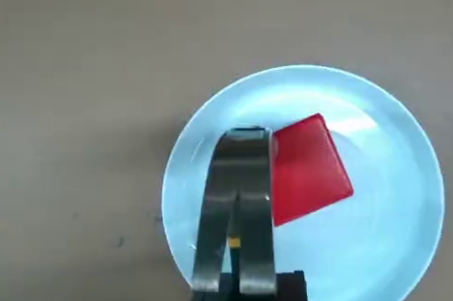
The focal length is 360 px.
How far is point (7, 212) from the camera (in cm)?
26.0
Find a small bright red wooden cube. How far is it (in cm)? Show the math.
Position in the image: (308, 170)
Endpoints: (282, 129), (316, 210)
Apparent span = sqrt((316 - 282)**2 + (210 - 129)**2) = 88 px
Real span ~ 4.8 cm
Distance from the camera = focal length * real span / apparent span = 360 * 4.8 / 88 = 19.6 cm
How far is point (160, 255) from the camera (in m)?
0.261
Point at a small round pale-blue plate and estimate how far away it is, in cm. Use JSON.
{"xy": [385, 228], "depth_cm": 24.8}
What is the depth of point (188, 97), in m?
0.244
